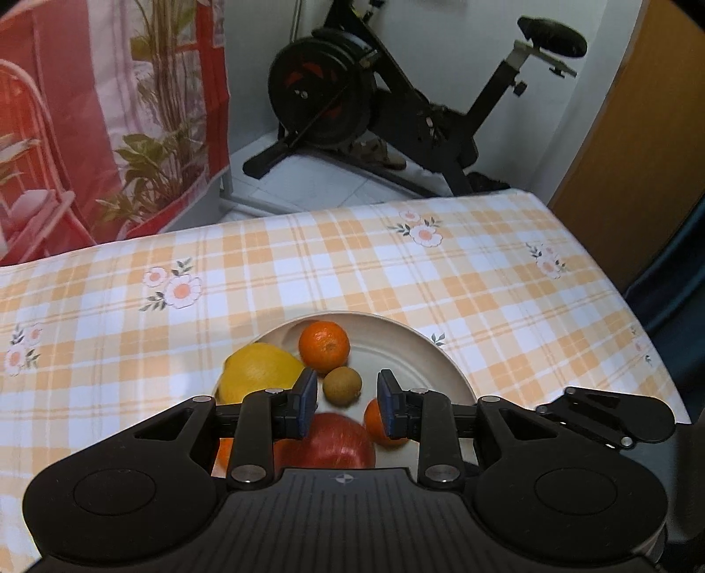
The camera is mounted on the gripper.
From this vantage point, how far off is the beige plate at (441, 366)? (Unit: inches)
The camera is 10 inches from the beige plate at (441, 366).

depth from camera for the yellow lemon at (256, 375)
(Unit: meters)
It's 0.19 meters away.

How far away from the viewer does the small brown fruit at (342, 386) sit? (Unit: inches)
9 inches.

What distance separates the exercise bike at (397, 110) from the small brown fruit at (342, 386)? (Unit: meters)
I get 1.05 meters.

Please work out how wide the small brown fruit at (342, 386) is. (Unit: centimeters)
The small brown fruit at (342, 386): about 3 centimeters.

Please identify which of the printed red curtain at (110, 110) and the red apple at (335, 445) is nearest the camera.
The red apple.

